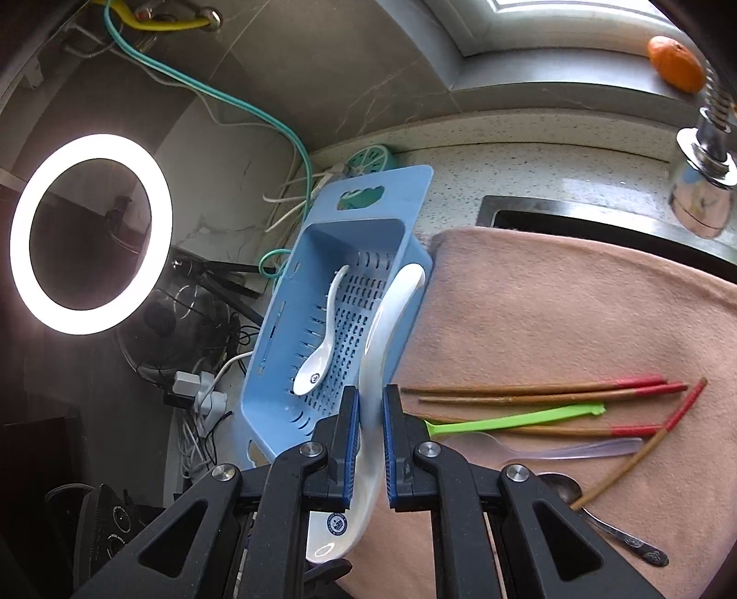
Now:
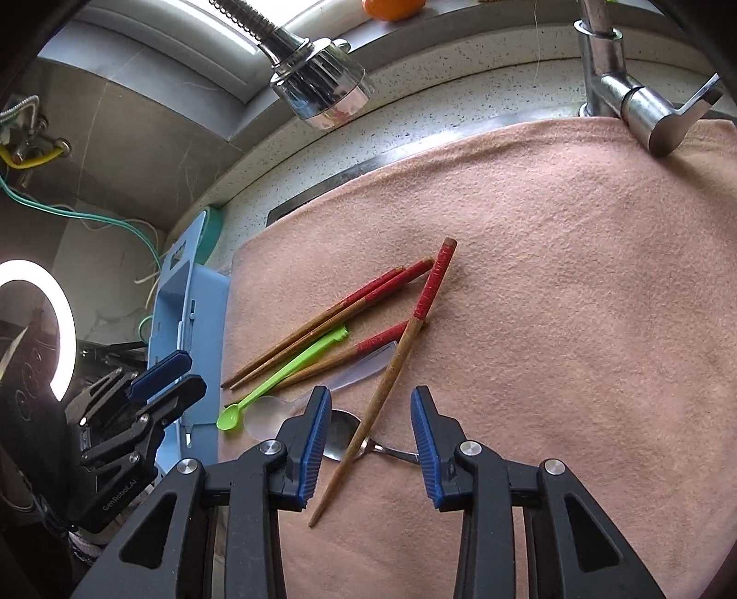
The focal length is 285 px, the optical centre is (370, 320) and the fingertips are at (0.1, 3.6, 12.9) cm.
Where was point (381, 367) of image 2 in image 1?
[619, 453]
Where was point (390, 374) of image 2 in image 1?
[631, 466]
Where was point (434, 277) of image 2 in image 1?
[688, 402]
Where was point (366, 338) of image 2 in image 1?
[618, 424]
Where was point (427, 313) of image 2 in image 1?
[672, 427]
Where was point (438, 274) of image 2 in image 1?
[690, 401]
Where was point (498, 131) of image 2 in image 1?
out of view
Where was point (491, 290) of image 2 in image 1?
[703, 426]
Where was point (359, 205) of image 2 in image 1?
[640, 283]
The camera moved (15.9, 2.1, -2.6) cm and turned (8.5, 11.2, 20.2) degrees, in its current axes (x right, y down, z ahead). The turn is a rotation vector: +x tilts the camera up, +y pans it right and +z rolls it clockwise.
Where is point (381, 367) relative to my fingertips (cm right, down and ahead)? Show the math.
In image 1: (619, 453)
Lens distortion: too large to triangulate
Depth by eye ≈ 16.5 cm
Right of the camera = (x - centre x) × depth / focal length = (381 - 370) × 16.5 / 285 = 0.6 cm
Down from the camera = (y - centre y) × depth / focal length = (367 - 320) × 16.5 / 285 = 2.7 cm
Offset = (right, down, depth) - fingertips = (0.6, 2.7, 16.5) - (0.1, 3.6, 12.9) = (0.5, -0.9, 3.6) cm
Between the fingers? no
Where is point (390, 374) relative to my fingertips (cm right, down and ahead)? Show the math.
In image 1: (631, 466)
Lens distortion: too large to triangulate
Depth by eye ≈ 15.2 cm
Right of the camera = (x - centre x) × depth / focal length = (390 - 370) × 15.2 / 285 = 1.1 cm
Down from the camera = (y - centre y) × depth / focal length = (374 - 320) × 15.2 / 285 = 2.9 cm
Offset = (right, down, depth) - fingertips = (1.1, 2.9, 15.2) - (0.1, 3.6, 12.9) = (1.0, -0.7, 2.3) cm
Between the fingers? no
